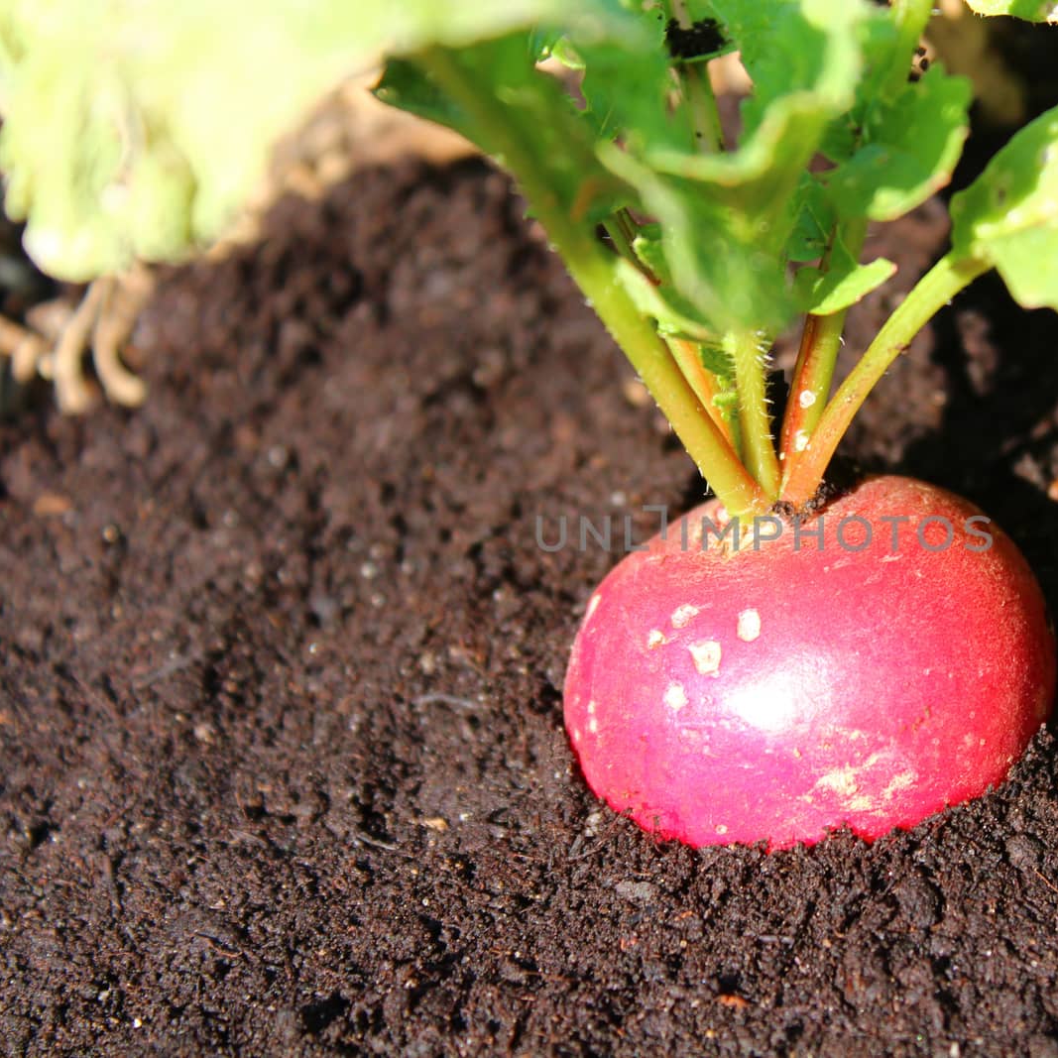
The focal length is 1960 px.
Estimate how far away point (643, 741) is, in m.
0.155
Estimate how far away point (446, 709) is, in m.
0.177
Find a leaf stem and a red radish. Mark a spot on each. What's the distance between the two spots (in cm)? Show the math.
Leaf stem: at (601, 286), depth: about 14.1 cm
Red radish: at (812, 668), depth: about 15.0 cm
Gap across the image: about 3.2 cm
Depth gap = 15.0 - 14.1 = 0.9 cm
Distance = sqrt(gap across the image^2 + depth gap^2) = sqrt(3.2^2 + 0.9^2) = 3.3 cm
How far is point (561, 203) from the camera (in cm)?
13.6
